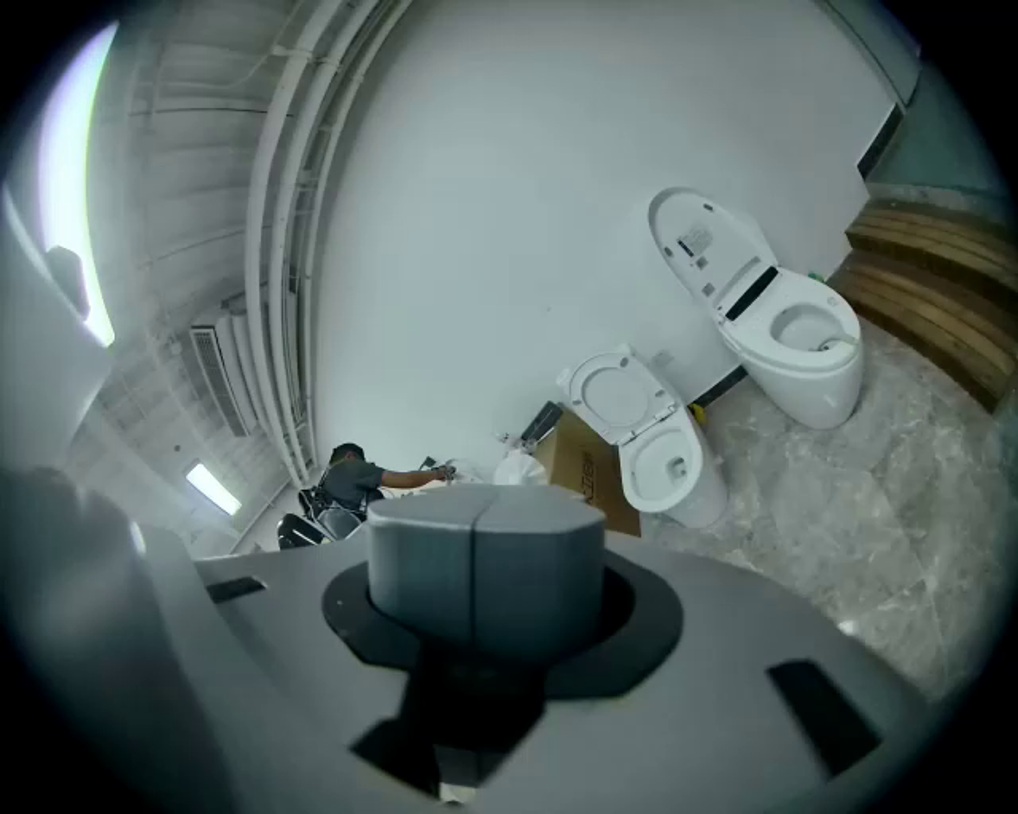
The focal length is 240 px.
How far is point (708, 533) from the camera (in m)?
0.786
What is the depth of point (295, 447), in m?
2.179
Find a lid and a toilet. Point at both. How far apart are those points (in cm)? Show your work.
Lid: at (613, 391), depth ≈ 97.0 cm
Toilet: at (670, 468), depth ≈ 97.9 cm
Difference in the image plane ≈ 47.2 cm
Depth difference = 97.9 − 97.0 = 0.9 cm
Distance = √(difference in the image plane² + depth difference²) = √(47.2² + 0.9²) = 47.2 cm
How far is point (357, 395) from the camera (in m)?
1.909
